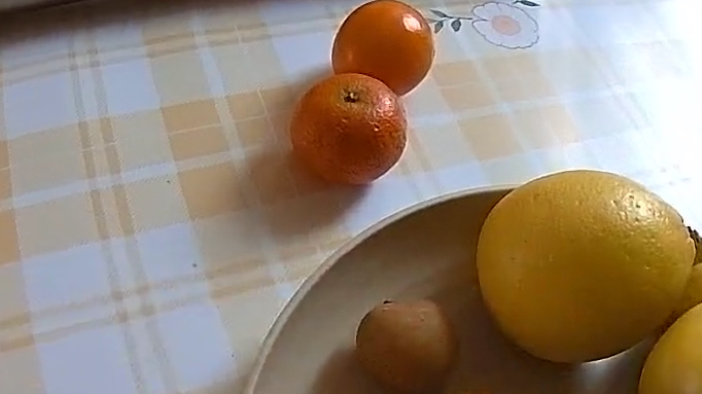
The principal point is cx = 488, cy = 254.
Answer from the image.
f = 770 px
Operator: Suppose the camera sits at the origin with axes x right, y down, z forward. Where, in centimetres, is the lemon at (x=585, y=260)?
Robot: 3.2, 0.0, 20.2
